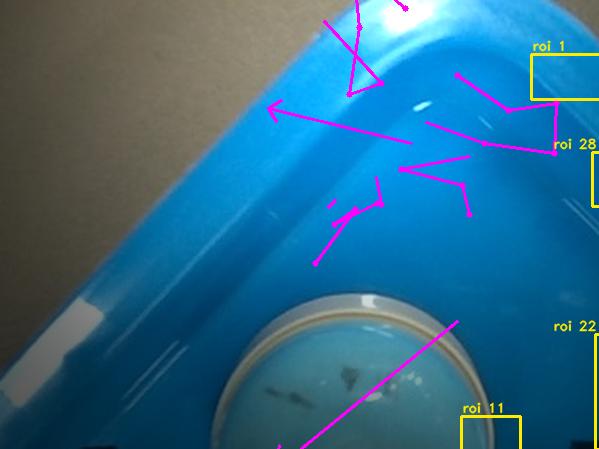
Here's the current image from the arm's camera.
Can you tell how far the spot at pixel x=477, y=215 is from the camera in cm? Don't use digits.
eighteen centimetres
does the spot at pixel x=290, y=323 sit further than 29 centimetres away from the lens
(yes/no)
no
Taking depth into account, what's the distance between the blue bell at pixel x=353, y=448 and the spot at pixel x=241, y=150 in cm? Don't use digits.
six centimetres
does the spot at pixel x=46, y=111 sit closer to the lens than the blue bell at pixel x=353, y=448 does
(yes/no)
no
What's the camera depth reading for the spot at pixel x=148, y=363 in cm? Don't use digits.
eighteen centimetres
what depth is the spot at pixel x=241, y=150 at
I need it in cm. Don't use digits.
fifteen centimetres
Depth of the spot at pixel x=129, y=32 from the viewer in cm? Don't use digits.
eighteen centimetres
